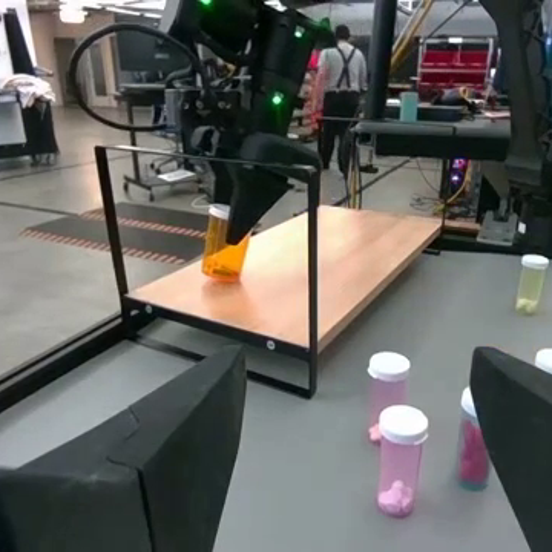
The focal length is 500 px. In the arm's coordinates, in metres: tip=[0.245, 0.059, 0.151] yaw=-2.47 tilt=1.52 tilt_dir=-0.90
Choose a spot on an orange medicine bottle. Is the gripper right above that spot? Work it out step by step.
Orange medicine bottle: at (224, 246)
Going straight down, the gripper lands: below the image
Gap right in the image ~ -0.100 m
Gap up in the image ~ 0.367 m
Image right, in the arm's axes = (cos(yaw), sin(yaw)) = (cos(-2.47), sin(-2.47)) = (-0.783, -0.622)
Image up, in the arm's axes = (-sin(yaw), cos(yaw)) = (0.622, -0.783)
Move = gap right * image right + gap up * image up = -0.100 * (-0.783, -0.622) + 0.367 * (0.622, -0.783) = (0.307, -0.225) m
Target = tip + move = (0.245, 0.059) + (0.307, -0.225) = (0.552, -0.166) m
Distance to move = sqrt(0.307**2 + (-0.225)**2) = 0.381 m
Lined up (within 0.02 m)? 0.381 >= 0.02, so no
